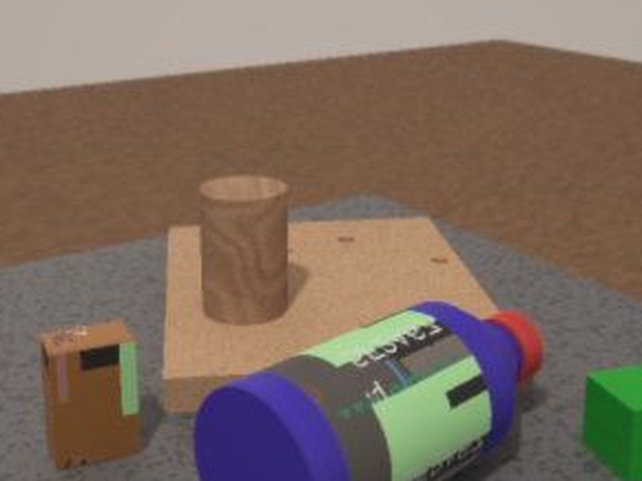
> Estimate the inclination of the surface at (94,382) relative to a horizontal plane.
approximately 90°
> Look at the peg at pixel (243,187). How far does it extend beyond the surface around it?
approximately 6.4 centimetres
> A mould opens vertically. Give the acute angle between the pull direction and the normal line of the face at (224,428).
approximately 90°
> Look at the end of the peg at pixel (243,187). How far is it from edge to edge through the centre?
approximately 4.4 centimetres
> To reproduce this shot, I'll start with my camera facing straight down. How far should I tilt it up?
approximately 71°
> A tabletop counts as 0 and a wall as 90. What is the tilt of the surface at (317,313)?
approximately 0°
